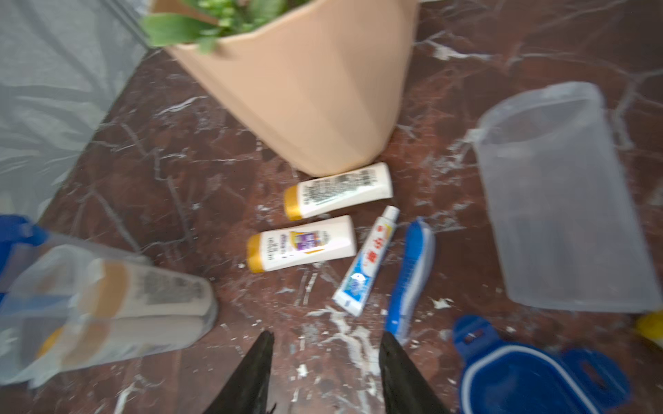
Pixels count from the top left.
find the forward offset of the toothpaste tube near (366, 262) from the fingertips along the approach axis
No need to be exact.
Roughly 12 cm.
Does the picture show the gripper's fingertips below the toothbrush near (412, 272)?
Yep.
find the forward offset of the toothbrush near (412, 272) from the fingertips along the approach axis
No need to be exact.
Roughly 10 cm.
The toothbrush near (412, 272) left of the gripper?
Nope.
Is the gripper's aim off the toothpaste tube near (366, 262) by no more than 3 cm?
Nope.
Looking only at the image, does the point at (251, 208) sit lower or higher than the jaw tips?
Higher.
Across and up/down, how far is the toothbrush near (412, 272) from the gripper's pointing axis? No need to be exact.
8 cm right; 5 cm down.
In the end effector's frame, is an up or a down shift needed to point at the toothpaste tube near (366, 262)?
Down.
